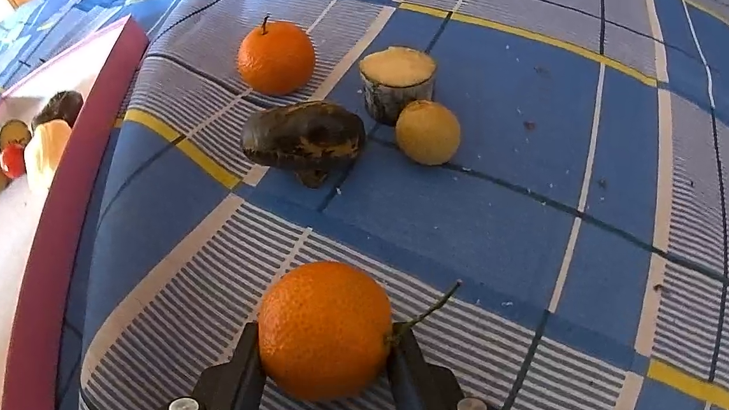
To set a cup down right next to the blue checked cloth at (x=590, y=198), which side of the image should it go on, left or right?
=> Right.
Would tapping the blue checked cloth at (x=590, y=198) from the left move it closer to the middle of the image?
=> No.
Which of the tan fruit at (x=428, y=134) or the orange at (x=326, y=325) survives longer if the picture is cropped upward from its bottom?
=> The tan fruit.
Would `dist(the tan fruit at (x=428, y=134)) > dist(the orange at (x=326, y=325))` evaluate to true, with dist measured from the camera?
=> Yes.
To wedge a folded napkin into the gap between the tan fruit at (x=428, y=134) and the dark fruit at (x=303, y=142), which side of the dark fruit at (x=303, y=142) should it go against, from the camera's view: right or left?
=> Right.
